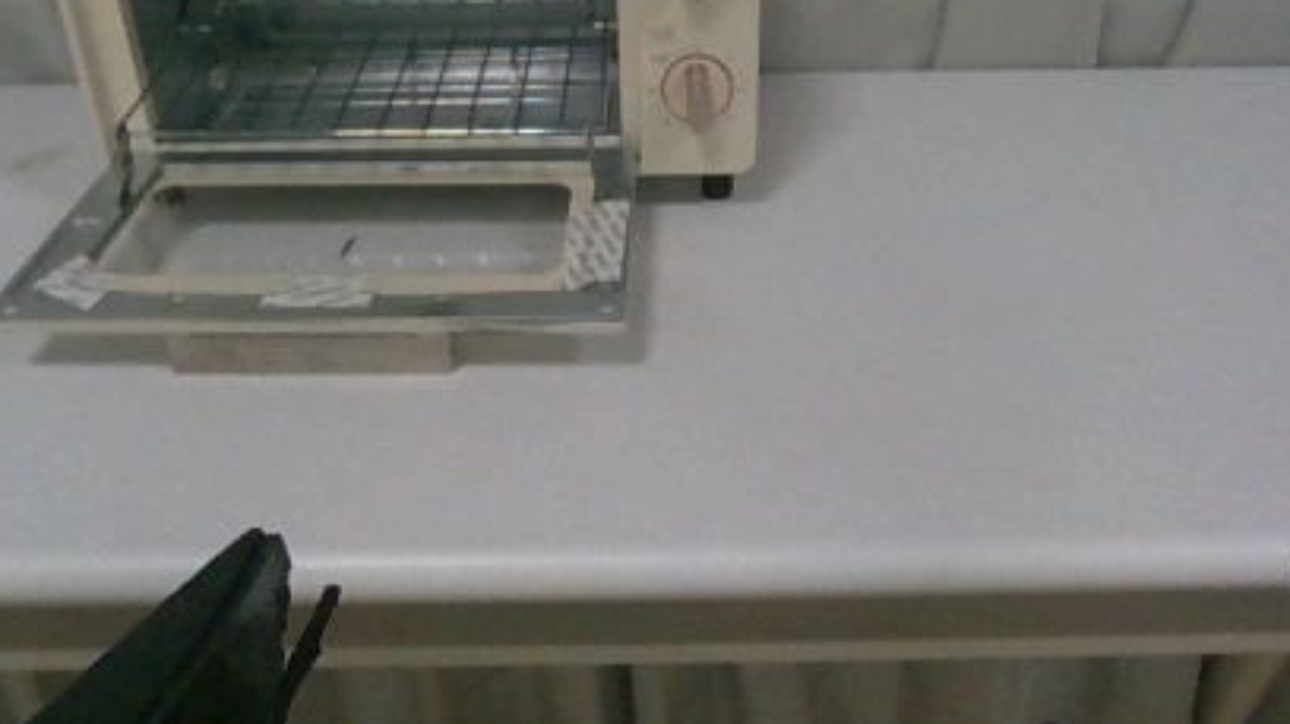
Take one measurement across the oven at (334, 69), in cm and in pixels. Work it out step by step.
Physical size ≈ 36.0 cm
Edge pixels: (77, 69), (757, 69)
Size in the image = 757 − 77 = 680 px
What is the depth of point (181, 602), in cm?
8.9
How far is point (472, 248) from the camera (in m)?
0.641
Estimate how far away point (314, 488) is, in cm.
50.5
